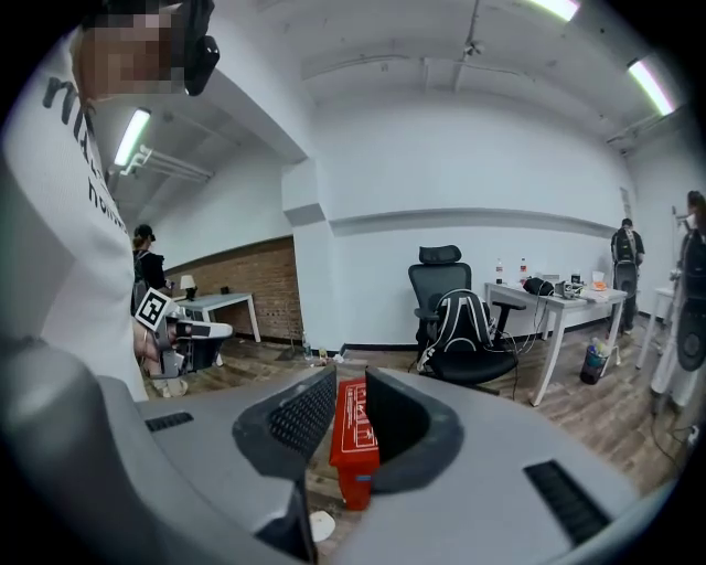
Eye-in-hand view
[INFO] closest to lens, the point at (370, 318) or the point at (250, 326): the point at (370, 318)
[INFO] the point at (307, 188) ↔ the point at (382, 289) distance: 4 feet
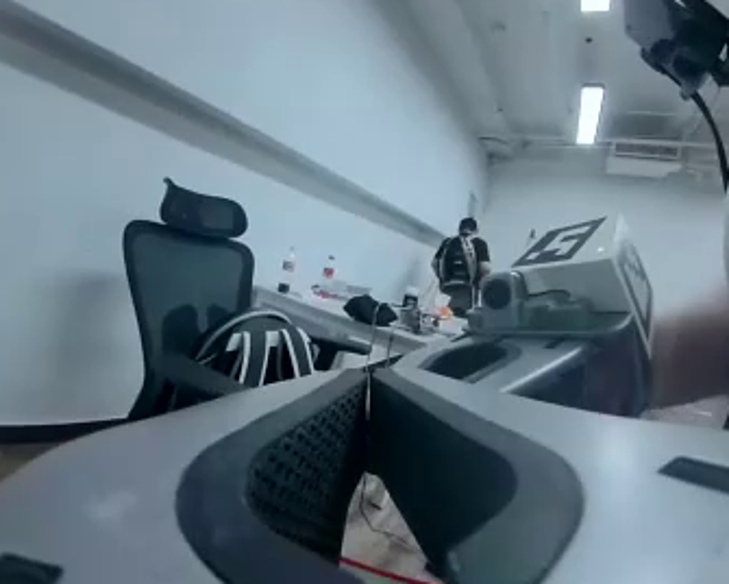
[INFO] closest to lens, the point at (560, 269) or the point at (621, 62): the point at (560, 269)
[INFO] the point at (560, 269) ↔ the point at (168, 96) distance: 5 feet
